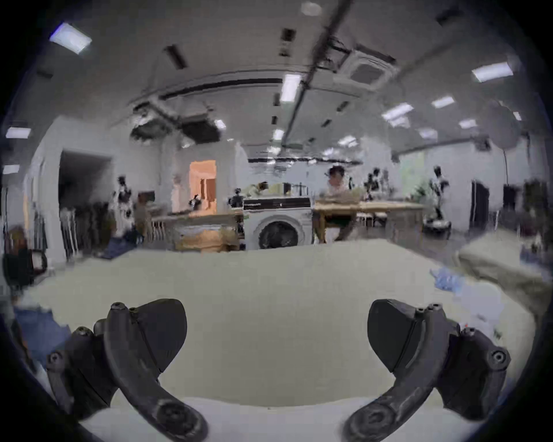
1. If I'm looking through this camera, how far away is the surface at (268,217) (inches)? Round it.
53 in
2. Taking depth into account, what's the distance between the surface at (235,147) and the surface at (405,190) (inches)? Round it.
241 in
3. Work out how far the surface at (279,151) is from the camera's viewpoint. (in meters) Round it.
8.01 m
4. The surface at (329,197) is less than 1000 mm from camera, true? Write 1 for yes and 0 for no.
0
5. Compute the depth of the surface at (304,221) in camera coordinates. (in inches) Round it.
54 in
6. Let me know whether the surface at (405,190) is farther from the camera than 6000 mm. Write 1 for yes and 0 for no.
0
